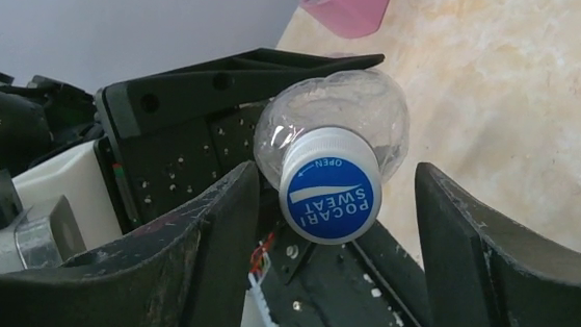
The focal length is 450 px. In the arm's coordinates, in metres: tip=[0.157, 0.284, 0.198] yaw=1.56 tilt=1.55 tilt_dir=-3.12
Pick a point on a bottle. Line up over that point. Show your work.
Bottle: at (344, 100)
Spot straight below the gripper: (337, 170)
Offset right in the image ≈ -0.002 m
Offset up in the image ≈ 0.035 m
Image right, in the arm's axes = (cos(yaw), sin(yaw)) = (cos(1.56), sin(1.56)) = (0.011, 1.000)
Image up, in the arm's axes = (-sin(yaw), cos(yaw)) = (-1.000, 0.011)
Move = offset right · image right + offset up · image up = -0.002 · (0.011, 1.000) + 0.035 · (-1.000, 0.011) = (-0.035, -0.002) m
New position = tip + move = (0.157, 0.284) + (-0.035, -0.002) = (0.122, 0.282) m
Length of the move = √((-0.035)² + (-0.002)²) = 0.035 m
Lined up already (within 0.02 m)? 0.035 ≥ 0.02, so no
